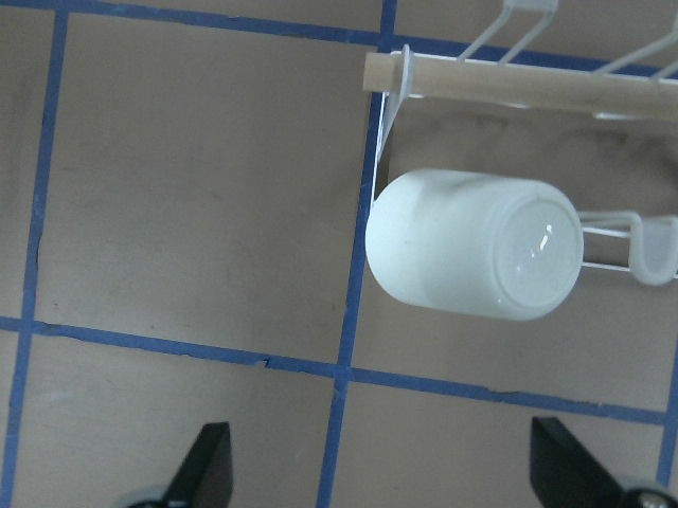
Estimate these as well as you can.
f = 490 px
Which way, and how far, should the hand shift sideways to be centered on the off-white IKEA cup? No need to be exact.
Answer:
0.04m to the right
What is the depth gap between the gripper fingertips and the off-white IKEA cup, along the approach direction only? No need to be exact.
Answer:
about 0.05m
